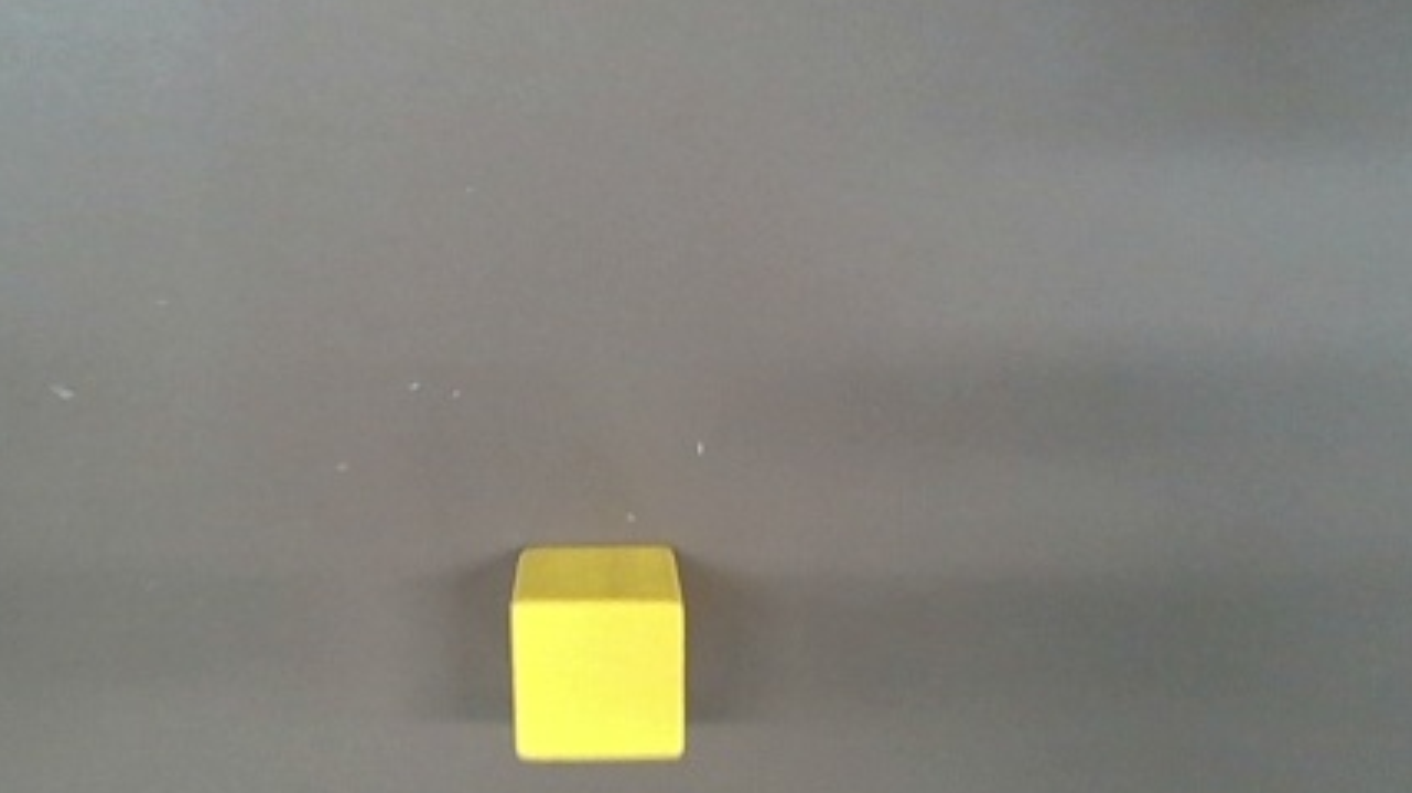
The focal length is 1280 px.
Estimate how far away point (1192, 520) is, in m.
0.405
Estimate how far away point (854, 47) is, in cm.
37.5
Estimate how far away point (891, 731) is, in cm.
42.2
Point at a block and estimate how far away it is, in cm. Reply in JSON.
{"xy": [600, 652], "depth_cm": 36.4}
